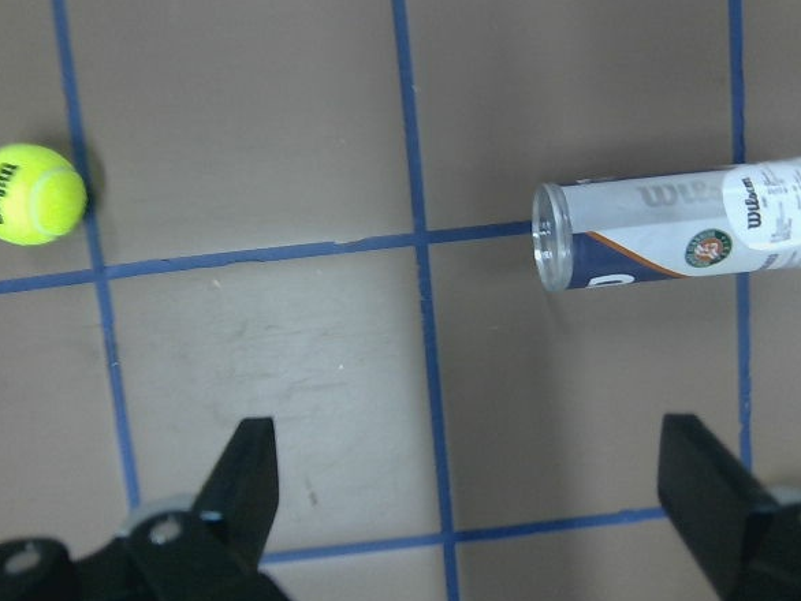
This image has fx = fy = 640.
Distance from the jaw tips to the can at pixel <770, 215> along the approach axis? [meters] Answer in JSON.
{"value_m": 0.260}

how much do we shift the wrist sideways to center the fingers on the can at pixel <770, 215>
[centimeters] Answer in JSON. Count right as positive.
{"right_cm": 20.3}

